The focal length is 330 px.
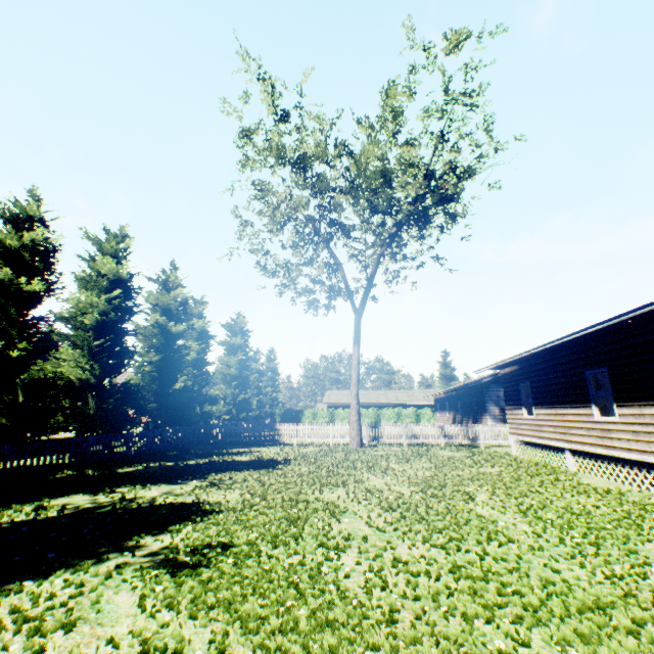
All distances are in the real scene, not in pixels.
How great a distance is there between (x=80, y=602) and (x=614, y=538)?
26.3 ft

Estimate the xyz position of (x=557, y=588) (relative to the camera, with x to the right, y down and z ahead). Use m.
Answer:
(2.81, 3.19, 3.99)

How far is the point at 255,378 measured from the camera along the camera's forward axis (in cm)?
4384

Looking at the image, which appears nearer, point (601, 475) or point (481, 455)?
point (601, 475)

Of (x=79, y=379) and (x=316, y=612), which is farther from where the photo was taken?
(x=79, y=379)

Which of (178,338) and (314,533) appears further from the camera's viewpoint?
(178,338)

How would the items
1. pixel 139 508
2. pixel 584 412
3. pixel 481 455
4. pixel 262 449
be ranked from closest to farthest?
pixel 139 508
pixel 584 412
pixel 481 455
pixel 262 449

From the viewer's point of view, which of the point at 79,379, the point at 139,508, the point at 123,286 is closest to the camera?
the point at 139,508

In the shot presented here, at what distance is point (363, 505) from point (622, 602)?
15.5ft

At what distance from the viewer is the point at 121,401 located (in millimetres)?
16828

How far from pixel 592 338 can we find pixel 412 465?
7.94 metres

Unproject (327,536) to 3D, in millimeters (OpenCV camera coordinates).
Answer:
(9, 3627, 5648)

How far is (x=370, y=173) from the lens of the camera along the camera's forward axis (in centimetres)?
1916

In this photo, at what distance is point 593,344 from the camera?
1064cm

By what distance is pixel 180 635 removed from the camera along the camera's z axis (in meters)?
3.23

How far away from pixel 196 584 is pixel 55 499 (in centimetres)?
664

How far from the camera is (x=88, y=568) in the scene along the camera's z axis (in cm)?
450

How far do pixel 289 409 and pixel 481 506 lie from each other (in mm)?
43961

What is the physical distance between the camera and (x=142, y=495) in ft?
28.1

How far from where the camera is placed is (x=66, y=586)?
4102mm

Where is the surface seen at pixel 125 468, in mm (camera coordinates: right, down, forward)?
(-7729, 5420, 12523)

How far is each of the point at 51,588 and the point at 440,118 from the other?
68.7 ft

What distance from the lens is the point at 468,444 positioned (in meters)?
23.3
